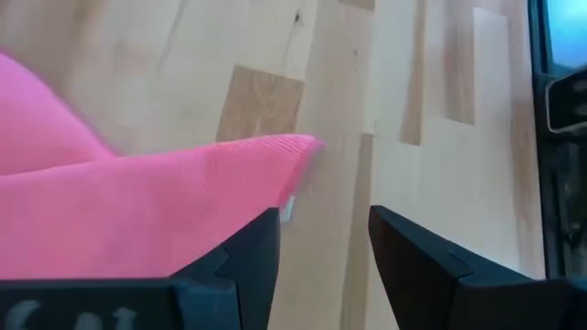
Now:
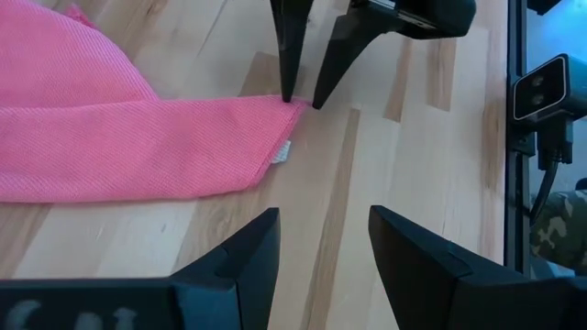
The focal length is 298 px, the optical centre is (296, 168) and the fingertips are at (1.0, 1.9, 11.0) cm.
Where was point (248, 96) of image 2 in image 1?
[236, 140]
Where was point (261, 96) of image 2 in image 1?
[255, 138]
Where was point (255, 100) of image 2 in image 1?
[248, 144]
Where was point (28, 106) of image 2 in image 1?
out of view
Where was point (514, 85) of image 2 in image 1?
[544, 87]
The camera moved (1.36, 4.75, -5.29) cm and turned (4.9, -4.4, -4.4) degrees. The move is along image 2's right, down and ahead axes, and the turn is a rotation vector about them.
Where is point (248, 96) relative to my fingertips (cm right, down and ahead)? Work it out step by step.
Match in image 1: (236, 140)
Lens distortion: small
Corrected for the turn = (236, 140) rotated by (-4.9, 4.4, 4.4) degrees = (261, 162)
Parallax in y = 162 − 96 = 66 px
Pixels from centre = 162 − 168 = -6 px
Depth = (focal length × move down − pixels from centre × move ahead) ÷ parallax = (298 × 4.75 − (-6) × (-5.29)) ÷ 66 = (1415.5 − 31.74) ÷ 66 = 1383.76 ÷ 66 = 21.0 cm
Right of the camera = (x − centre x) × depth ÷ focal length = (248 − 296) × 21.0 ÷ 298 = -3.4 cm
Down from the camera = (y − centre y) × depth ÷ focal length = (96 − 168) × 21.0 ÷ 298 = -5.1 cm
From the fingertips = (right, down, depth) − fingertips = (-3.4, -5.1, 21.0) − (1.0, 1.9, 11.0) = (-4.4, -7.0, 10.0) cm
Between the fingers? no
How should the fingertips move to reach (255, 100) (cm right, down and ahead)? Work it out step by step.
Match in image 1: (248, 144)
Lens distortion: small
Corrected for the turn = (248, 144) rotated by (-4.9, 4.4, 4.4) degrees = (272, 167)
Parallax in y = 167 − 100 = 67 px
Pixels from centre = 167 − 168 = -1 px
Depth = (focal length × move down − pixels from centre × move ahead) ÷ parallax = (298 × 4.75 − (-1) × (-5.29)) ÷ 67 = (1415.5 − 5.29) ÷ 67 = 1410.21 ÷ 67 = 21.0 cm
Right of the camera = (x − centre x) × depth ÷ focal length = (255 − 296) × 21.0 ÷ 298 = -2.9 cm
Down from the camera = (y − centre y) × depth ÷ focal length = (100 − 168) × 21.0 ÷ 298 = -4.8 cm
From the fingertips = (right, down, depth) − fingertips = (-2.9, -4.8, 21.0) − (1.0, 1.9, 11.0) = (-3.9, -6.7, 10.0) cm
Between the fingers? no
